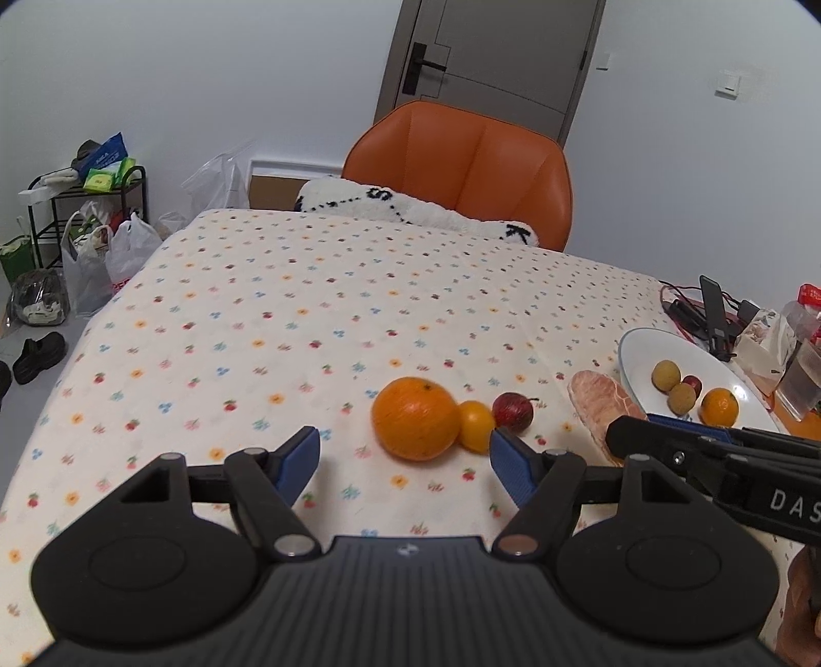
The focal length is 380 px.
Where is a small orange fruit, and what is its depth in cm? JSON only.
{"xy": [477, 417], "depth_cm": 19.4}
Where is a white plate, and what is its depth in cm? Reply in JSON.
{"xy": [642, 348], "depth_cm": 28.2}
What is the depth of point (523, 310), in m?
0.344
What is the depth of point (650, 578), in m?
0.042
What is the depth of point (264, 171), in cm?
142.7
